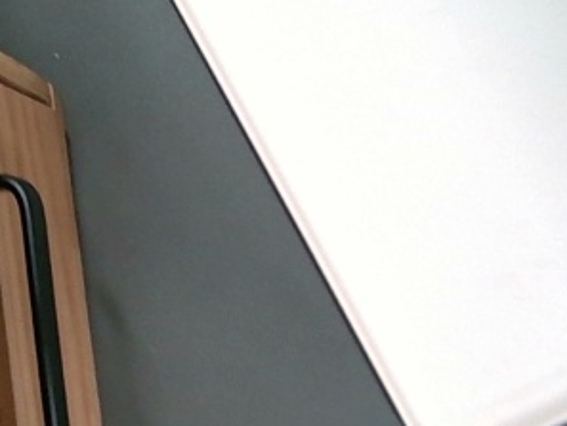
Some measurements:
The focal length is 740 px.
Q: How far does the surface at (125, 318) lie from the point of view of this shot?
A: ~44.9 centimeters
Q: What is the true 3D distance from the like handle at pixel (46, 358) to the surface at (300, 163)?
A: ~18.9 centimeters
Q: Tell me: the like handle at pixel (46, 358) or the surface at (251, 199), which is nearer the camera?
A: the like handle at pixel (46, 358)
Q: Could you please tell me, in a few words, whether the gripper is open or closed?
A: Can't tell; no gripper is visible.
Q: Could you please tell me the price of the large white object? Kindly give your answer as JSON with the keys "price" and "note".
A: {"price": null, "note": "The price can't be told from the photo."}
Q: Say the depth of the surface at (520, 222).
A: ~42.7 centimeters
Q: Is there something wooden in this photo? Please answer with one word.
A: Yes
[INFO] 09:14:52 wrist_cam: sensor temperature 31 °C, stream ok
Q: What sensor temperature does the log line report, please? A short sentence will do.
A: The log line reports a sensor temperature of 31 °C.
